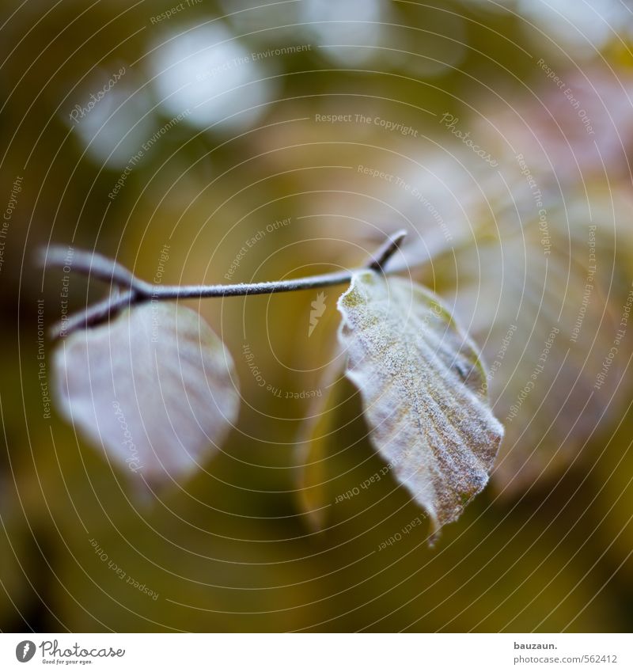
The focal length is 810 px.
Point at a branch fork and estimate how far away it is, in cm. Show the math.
Position in the image: (172, 293)
Edges: (45, 267), (399, 267)
Size in pixels = 399 - 45 = 354 px
True size ≈ 8.0 cm
Distance = focal length * true size / size in pixels = 810 * 8.0 / 354 = 18.3 cm
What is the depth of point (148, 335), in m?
0.18
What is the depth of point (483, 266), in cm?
19.9
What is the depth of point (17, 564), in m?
0.22
